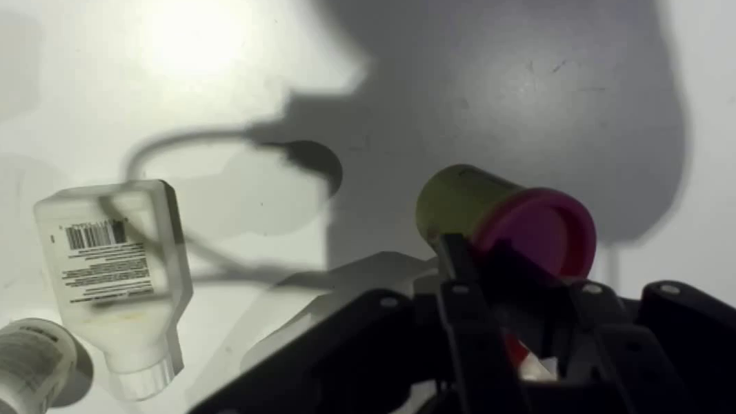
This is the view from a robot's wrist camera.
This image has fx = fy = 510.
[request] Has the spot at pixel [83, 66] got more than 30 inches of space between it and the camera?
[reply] No.
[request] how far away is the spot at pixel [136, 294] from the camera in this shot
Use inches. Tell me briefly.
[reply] 10.6 inches, roughly.
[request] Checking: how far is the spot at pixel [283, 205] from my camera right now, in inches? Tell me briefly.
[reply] Estimated at 12.1 inches.
